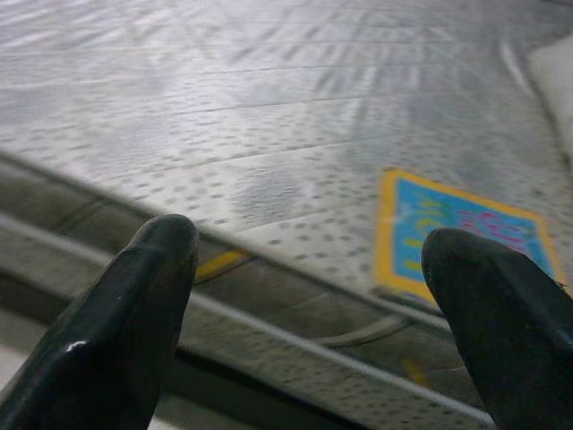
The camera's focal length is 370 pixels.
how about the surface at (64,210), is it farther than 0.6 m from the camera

No.

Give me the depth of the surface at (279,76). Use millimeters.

Around 560 mm.

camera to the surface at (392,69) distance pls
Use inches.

Around 25.3 in.

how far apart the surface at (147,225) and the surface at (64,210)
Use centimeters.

Around 32.1 cm.

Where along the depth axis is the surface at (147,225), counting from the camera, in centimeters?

Around 9.4 cm.

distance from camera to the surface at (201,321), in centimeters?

Around 37.0 cm.

